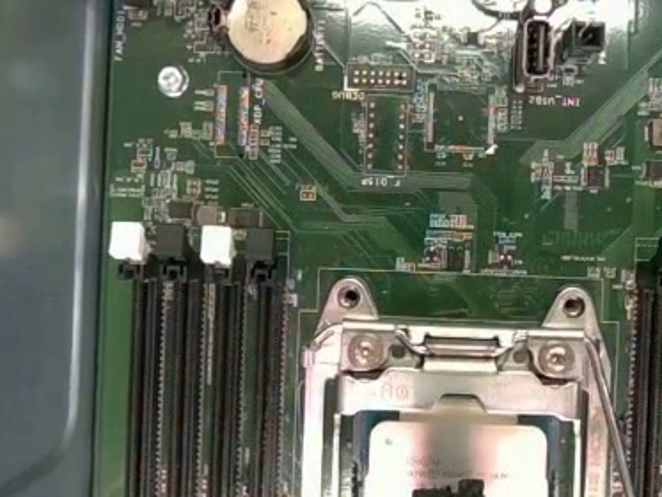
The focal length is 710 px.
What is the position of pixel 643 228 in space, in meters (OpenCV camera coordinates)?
(0.078, -0.005, 0.169)

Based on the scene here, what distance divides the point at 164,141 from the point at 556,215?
100mm

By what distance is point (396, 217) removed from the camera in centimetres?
17.5

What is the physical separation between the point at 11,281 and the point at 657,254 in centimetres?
14.1

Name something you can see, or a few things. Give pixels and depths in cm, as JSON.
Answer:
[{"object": "green board", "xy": [430, 149], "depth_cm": 17.4}, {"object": "cpu", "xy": [430, 448], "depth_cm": 16.7}]

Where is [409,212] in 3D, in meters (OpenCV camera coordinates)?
(0.020, -0.009, 0.175)

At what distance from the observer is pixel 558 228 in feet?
0.562

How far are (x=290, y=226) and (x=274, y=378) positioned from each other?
0.038 m

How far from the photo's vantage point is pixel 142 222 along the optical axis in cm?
18.2

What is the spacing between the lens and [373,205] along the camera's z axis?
0.578ft

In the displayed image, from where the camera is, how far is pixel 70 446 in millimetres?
177

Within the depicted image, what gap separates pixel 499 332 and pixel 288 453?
0.060 metres

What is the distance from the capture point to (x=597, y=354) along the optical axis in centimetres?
16.5

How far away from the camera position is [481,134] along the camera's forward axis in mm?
173

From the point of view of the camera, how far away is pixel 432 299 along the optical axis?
0.175 meters
